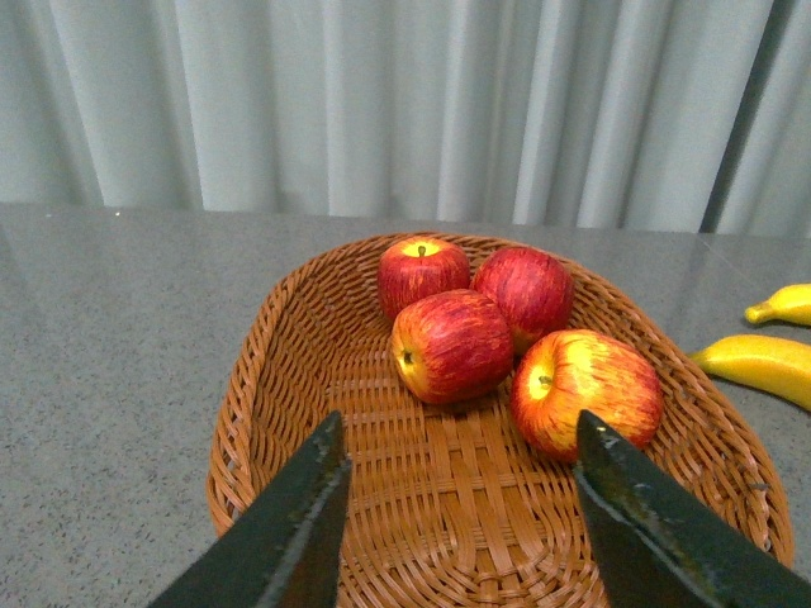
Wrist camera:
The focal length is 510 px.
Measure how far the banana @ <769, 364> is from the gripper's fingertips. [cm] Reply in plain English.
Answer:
From the fingertips, the distance to the banana @ <769, 364> comes to 34.1 cm.
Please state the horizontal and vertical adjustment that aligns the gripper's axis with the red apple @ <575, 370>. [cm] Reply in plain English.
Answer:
Aligning the claw with the red apple @ <575, 370> in the gripper's frame takes 7.1 cm right and 7.8 cm down.
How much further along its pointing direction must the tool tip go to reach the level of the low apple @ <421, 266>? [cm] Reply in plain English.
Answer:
The along-axis distance from the fingertips to the low apple @ <421, 266> works out to 22.9 cm.
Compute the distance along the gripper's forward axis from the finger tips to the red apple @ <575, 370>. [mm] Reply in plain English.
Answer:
The fingertips would draw level with the red apple @ <575, 370> after a forward move of 115 mm.
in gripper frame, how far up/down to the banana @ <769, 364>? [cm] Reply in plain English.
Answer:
In the end effector's frame, the vertical correction needed to align with the banana @ <769, 364> is 13.6 cm down.
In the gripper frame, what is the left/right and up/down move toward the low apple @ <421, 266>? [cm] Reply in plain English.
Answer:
The sideways and vertical offset from the gripper's axis to the low apple @ <421, 266> is 0.1 cm right and 7.6 cm down.
